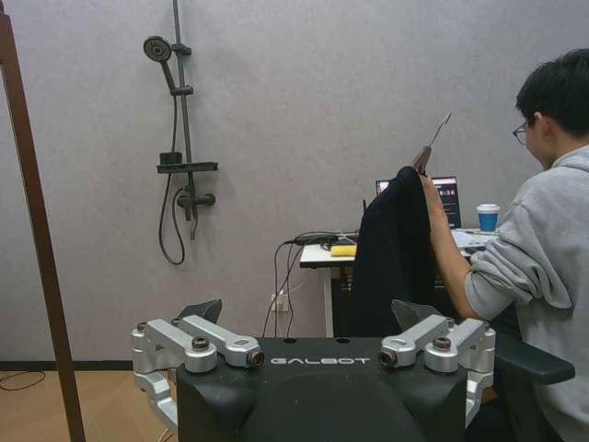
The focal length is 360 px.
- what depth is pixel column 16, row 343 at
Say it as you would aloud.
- two hundred eight centimetres
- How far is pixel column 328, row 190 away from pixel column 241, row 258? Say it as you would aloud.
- fifty-five centimetres
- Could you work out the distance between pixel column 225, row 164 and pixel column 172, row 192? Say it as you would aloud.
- thirty-one centimetres
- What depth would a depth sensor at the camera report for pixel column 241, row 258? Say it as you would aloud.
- one hundred eighty-five centimetres
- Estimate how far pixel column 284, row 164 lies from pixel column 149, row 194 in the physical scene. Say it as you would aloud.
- seventy-one centimetres
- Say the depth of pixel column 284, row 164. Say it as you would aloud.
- one hundred seventy-five centimetres
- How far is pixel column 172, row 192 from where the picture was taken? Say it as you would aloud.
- one hundred eighty-three centimetres
